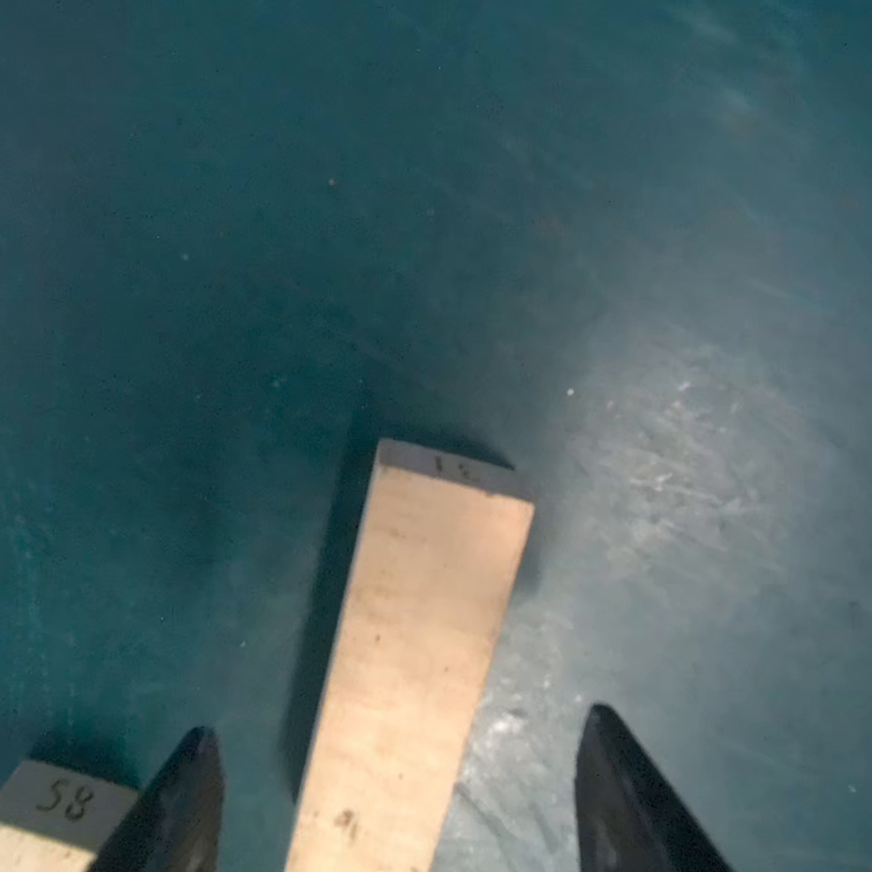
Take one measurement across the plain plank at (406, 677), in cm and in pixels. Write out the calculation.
Real size ≈ 2.5 cm
Endpoints: (331, 659), (481, 695)
Size in the image = sqrt((481 - 331)^2 + (695 - 659)^2) = 154 px
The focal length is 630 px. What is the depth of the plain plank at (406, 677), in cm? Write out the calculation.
Depth = focal length * real size / size in the image = 630 * 2.5 / 154 = 10.2 cm
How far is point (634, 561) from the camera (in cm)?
11.2
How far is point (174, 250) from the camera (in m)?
0.104
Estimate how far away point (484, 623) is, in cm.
10.0
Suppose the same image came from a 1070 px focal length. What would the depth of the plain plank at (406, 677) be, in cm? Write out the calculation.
Depth = focal length * real size / size in the image = 1070 * 2.5 / 154 = 17.4 cm
